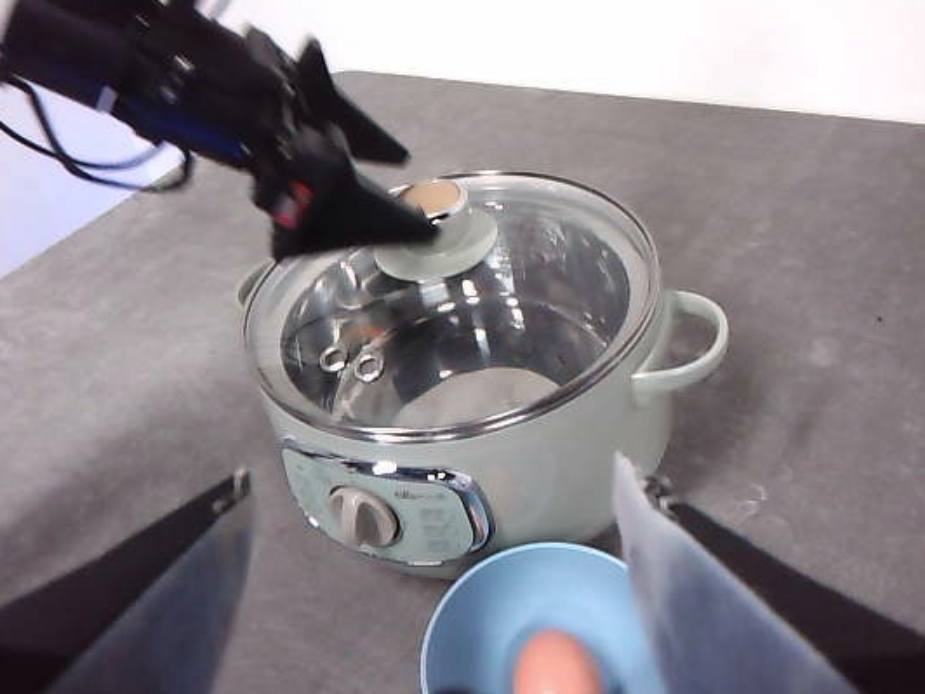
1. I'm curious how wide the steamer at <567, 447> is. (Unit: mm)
239 mm
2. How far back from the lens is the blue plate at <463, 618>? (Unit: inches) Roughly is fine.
15 in
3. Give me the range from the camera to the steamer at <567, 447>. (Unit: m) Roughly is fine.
0.38 m
